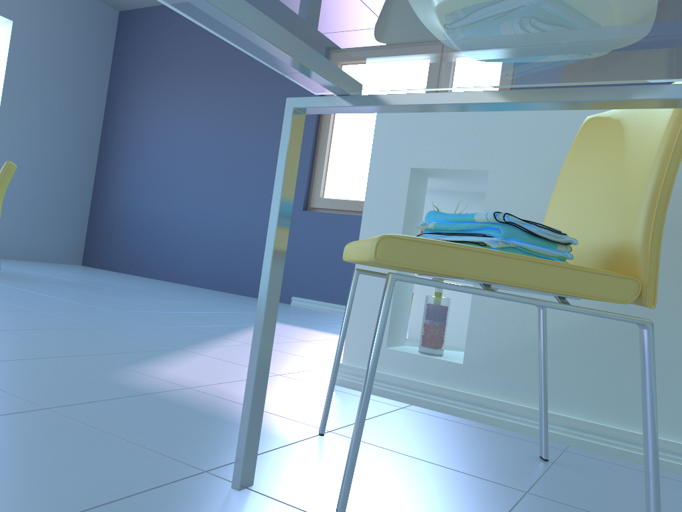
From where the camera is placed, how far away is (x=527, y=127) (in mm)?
1453

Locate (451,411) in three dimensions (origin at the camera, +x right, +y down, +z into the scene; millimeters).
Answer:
(277, 386, 1473)

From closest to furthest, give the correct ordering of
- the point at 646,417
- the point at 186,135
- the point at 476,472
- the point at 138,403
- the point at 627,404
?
the point at 646,417 → the point at 476,472 → the point at 138,403 → the point at 627,404 → the point at 186,135

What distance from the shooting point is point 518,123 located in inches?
57.7

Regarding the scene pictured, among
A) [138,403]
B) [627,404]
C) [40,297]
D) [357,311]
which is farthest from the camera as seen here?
[40,297]

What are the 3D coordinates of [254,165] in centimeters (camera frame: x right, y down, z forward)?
(-70, -72, 473)

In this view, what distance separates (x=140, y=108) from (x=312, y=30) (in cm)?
529

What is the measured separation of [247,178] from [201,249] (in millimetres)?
725

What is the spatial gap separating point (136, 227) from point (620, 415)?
4.80 metres

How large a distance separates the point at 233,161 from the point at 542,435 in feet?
13.3

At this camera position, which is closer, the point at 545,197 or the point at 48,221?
the point at 545,197

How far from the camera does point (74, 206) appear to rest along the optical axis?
558 centimetres

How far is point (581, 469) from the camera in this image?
116cm

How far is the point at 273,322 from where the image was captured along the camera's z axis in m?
0.84

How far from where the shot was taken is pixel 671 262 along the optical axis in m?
1.27

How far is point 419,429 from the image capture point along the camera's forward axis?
4.23ft

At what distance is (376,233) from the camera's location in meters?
1.64

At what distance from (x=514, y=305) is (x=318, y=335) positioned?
4.70ft

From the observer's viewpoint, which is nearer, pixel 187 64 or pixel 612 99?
pixel 612 99

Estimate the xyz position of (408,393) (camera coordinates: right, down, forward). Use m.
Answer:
(0.18, 0.36, 1.54)

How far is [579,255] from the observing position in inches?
40.8

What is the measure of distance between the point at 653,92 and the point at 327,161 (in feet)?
12.9

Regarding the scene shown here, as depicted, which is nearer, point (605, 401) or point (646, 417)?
point (646, 417)
